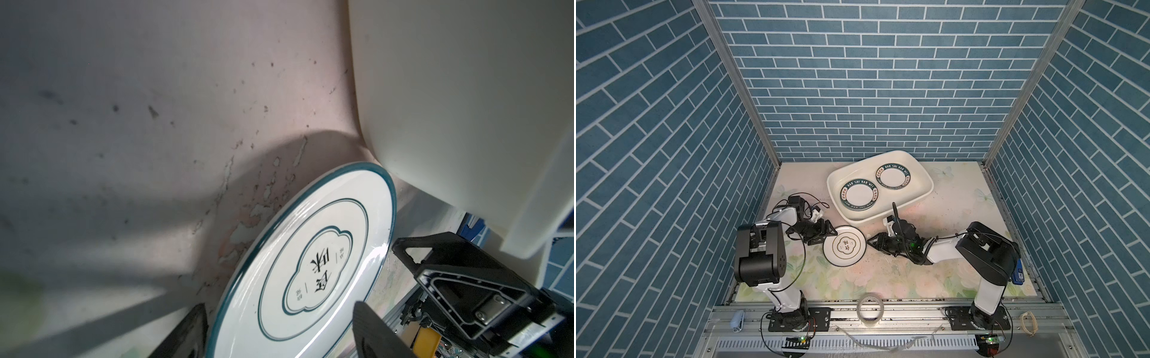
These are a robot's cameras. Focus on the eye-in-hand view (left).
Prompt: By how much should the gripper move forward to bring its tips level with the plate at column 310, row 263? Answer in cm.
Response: 3.9 centimeters.

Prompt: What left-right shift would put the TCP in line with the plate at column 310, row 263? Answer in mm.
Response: 22 millimeters to the right.

